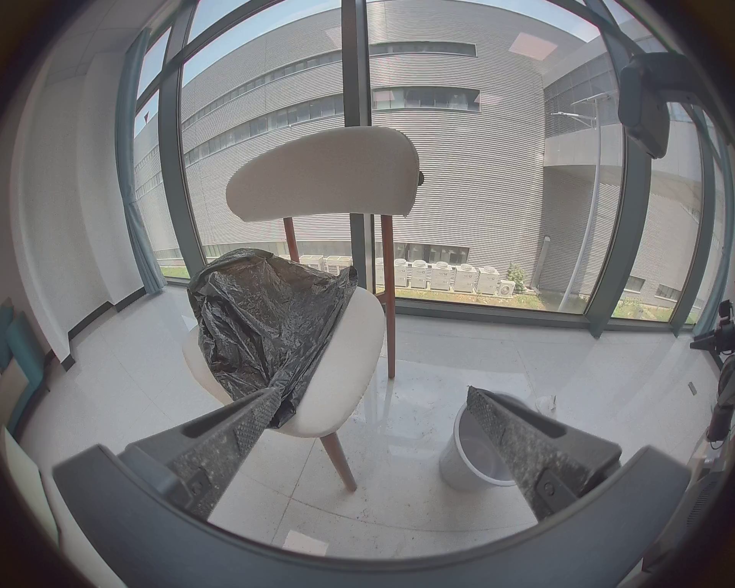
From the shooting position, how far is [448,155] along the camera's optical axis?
2.442 ft

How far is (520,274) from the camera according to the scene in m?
0.914

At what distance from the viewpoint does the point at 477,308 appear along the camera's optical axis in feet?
3.374

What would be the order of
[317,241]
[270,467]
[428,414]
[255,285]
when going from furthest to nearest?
[317,241] → [428,414] → [270,467] → [255,285]

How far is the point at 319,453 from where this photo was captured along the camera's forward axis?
0.496 m

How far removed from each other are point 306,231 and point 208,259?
104.6 centimetres

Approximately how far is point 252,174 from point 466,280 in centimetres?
103.6

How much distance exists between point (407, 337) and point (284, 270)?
0.701 metres

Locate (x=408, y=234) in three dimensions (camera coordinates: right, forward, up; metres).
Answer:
(0.204, 0.971, 0.301)

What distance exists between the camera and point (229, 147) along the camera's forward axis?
0.875m

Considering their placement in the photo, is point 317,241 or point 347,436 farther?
point 317,241

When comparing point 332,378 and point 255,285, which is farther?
point 255,285

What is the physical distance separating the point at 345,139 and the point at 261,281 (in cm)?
30.1

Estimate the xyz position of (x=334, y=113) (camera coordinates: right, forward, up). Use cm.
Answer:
(-15.4, 70.6, 83.0)

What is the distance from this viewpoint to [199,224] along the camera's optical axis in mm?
1220

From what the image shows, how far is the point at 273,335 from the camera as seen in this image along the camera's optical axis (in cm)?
30.0

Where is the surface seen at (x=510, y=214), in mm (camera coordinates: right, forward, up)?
(686, 793, 383)

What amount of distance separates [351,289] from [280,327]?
18.6 cm

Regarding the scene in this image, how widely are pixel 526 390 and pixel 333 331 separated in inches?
32.05

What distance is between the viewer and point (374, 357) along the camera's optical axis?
0.314m

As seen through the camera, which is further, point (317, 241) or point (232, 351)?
point (317, 241)

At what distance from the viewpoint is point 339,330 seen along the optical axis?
33.6 centimetres

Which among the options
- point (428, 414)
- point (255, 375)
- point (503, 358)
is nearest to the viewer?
point (255, 375)
